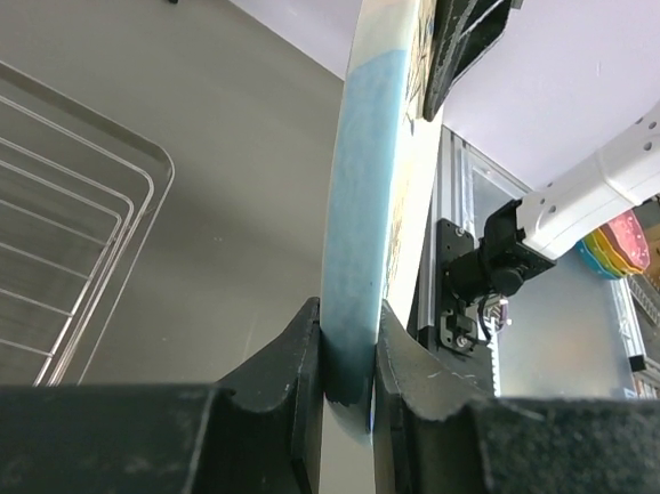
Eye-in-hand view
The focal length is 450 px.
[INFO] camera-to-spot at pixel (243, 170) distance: 49 centimeters.
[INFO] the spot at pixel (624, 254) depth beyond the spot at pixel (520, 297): 16 centimeters.
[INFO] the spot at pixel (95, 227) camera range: 37 centimeters.
